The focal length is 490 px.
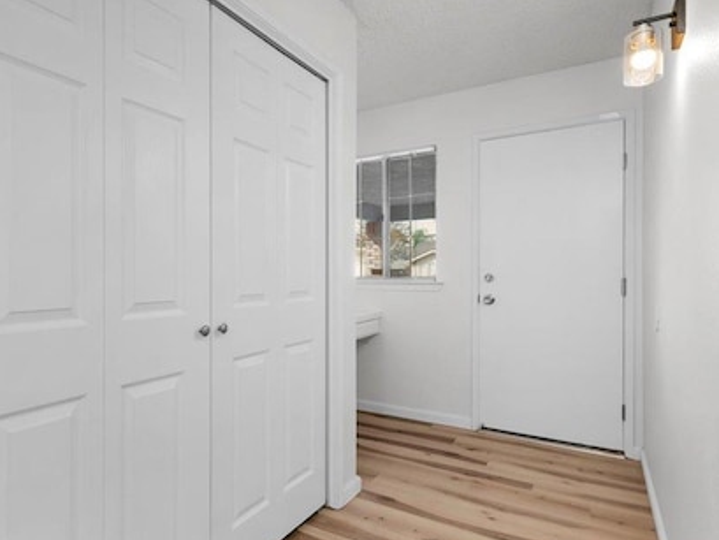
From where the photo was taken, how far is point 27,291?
3.35 ft

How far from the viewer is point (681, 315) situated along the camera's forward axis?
1716 millimetres

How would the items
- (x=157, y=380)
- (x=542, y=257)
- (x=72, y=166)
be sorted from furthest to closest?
(x=542, y=257) → (x=157, y=380) → (x=72, y=166)

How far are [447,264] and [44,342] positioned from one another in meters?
3.03

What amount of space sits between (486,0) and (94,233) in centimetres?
225

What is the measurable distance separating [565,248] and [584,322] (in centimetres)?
49

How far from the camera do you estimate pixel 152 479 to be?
1.35 metres

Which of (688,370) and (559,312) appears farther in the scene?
(559,312)

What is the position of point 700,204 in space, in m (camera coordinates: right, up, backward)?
(0.88, 0.17, -1.44)

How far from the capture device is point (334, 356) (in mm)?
2360

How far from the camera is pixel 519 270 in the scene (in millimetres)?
3543

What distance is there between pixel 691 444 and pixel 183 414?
1483mm

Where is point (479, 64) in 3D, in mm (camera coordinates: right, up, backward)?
(728, 1296, -3317)

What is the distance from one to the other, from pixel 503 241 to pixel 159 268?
107 inches

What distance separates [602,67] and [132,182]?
3129 millimetres

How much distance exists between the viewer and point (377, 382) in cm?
399

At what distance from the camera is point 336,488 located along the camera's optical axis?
2332 mm

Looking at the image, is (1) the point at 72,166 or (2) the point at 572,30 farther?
(2) the point at 572,30

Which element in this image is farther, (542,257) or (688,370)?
(542,257)

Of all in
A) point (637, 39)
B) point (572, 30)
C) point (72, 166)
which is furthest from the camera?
point (572, 30)

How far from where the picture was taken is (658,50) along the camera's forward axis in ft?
6.11

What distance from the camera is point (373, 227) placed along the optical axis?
160 inches

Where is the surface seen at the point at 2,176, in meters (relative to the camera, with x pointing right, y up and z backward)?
(-0.77, 0.20, -0.98)
